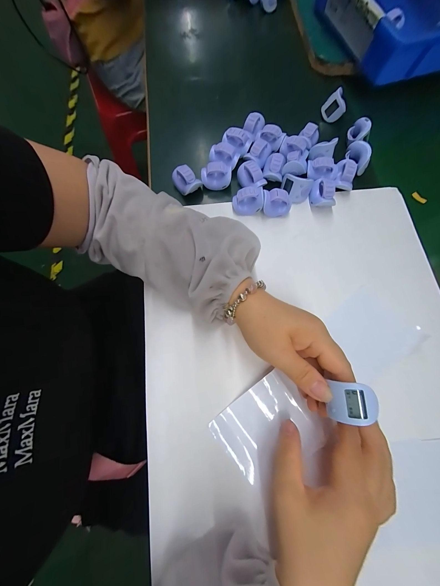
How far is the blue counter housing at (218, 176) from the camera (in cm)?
30.1
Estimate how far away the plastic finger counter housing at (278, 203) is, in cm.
29.0
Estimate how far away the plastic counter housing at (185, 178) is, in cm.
29.8
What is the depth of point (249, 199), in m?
0.279
